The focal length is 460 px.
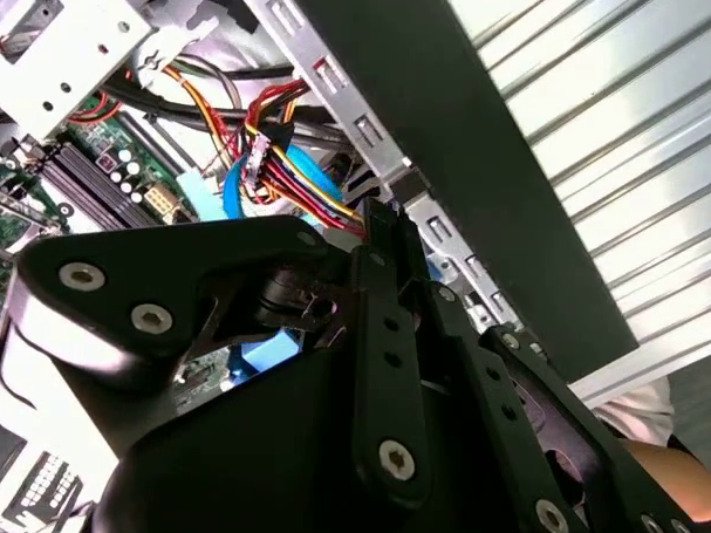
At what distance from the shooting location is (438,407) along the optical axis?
3.53 inches

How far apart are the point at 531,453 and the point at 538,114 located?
0.304 metres

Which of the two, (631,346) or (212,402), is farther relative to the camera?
(631,346)

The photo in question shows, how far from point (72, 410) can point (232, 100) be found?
24.9 centimetres

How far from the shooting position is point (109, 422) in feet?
0.218

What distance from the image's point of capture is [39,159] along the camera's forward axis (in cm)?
29.9

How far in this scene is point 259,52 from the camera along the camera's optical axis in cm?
29.8

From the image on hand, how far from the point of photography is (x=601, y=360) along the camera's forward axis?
0.210 m

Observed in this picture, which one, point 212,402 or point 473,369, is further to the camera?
point 473,369

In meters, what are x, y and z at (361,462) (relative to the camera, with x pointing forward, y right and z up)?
(0.062, 0.001, -0.026)

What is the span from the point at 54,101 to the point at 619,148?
1.163 feet

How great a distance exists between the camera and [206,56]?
296 mm

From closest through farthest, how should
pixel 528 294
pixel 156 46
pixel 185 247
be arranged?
pixel 185 247 < pixel 528 294 < pixel 156 46

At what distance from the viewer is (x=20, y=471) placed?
0.363 meters

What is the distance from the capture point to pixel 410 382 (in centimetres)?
8.1

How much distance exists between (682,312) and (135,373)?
48.3 centimetres

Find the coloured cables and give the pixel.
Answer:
(286, 162)

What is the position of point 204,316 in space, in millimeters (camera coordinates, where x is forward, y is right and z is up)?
(93, -30, -10)
